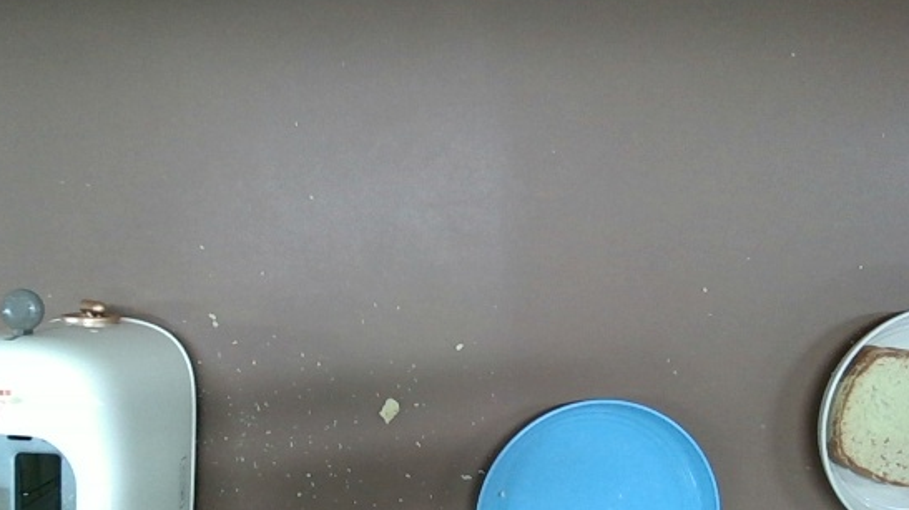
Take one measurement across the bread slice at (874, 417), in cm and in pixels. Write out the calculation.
True span ≈ 10.8 cm
Opposite edges: (874, 348), (874, 479)
Span in pixels = 479 − 348 = 131 px
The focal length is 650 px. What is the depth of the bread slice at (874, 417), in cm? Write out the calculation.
Distance = focal length × true span / span in pixels = 650 × 10.8 / 131 = 53.6 cm
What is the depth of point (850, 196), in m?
0.520
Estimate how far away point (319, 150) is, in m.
0.498
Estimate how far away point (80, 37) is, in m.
0.483
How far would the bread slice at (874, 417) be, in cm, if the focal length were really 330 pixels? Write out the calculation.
Distance = focal length × true span / span in pixels = 330 × 10.8 / 131 = 27.2 cm
